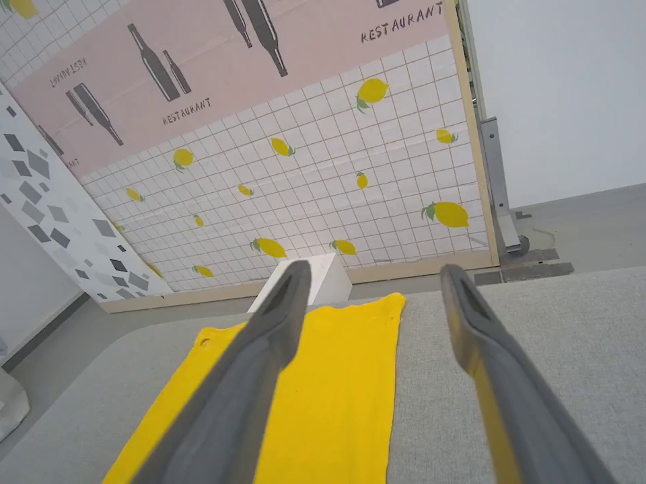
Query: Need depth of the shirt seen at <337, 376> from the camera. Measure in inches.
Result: 14.6 in
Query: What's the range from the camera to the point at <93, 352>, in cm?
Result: 150.6 cm
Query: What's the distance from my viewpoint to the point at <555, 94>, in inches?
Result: 29.8 in
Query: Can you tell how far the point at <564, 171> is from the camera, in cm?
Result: 85.4 cm
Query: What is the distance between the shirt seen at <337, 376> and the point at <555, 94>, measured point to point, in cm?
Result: 86.3 cm
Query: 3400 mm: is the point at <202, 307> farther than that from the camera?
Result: No
